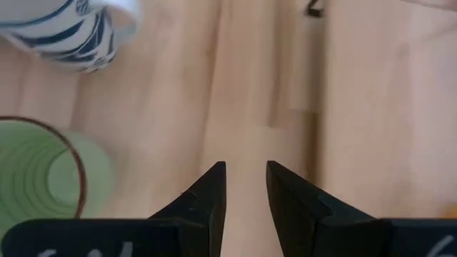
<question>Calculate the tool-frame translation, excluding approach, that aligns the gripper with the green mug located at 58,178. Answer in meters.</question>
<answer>Left by 0.175 meters, down by 0.067 meters.</answer>
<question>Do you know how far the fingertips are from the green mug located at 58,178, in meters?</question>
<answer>0.211 meters.</answer>
